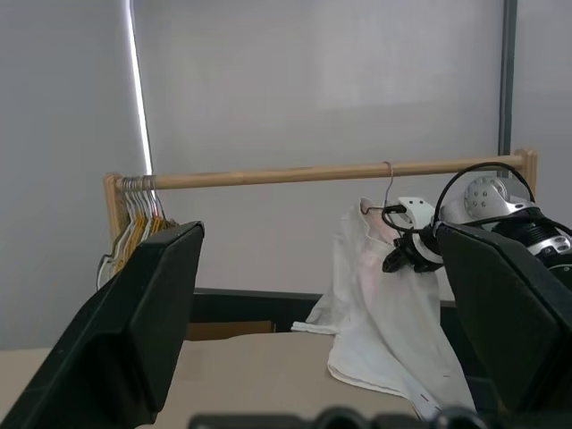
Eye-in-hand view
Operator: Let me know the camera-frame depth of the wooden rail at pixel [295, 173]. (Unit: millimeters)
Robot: 717 mm.
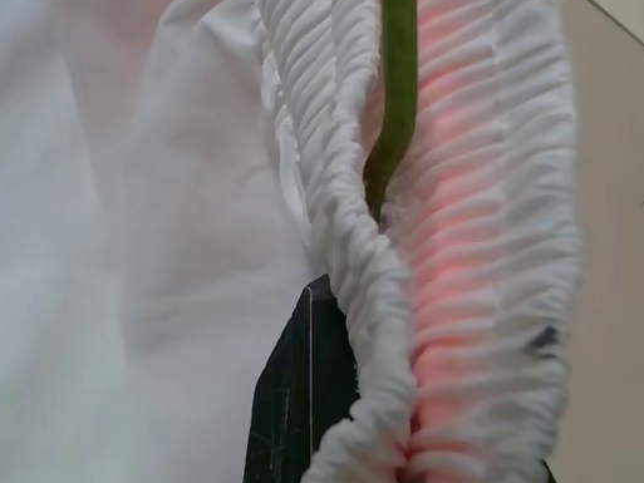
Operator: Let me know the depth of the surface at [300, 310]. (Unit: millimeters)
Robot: 75 mm.
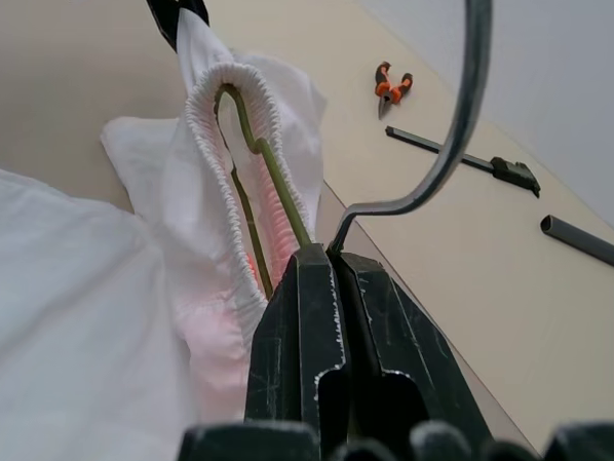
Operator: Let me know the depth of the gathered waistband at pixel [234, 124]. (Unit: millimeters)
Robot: 159 mm.
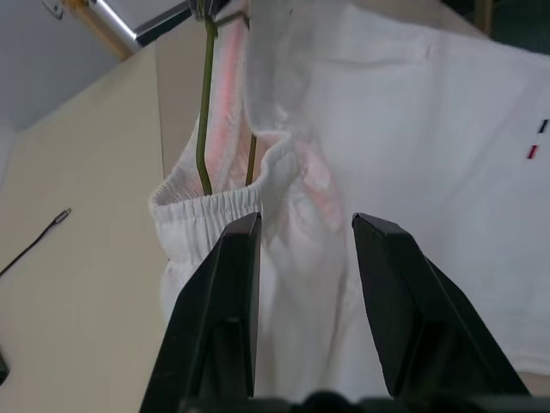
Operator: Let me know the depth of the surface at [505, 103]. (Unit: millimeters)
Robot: 259 mm.
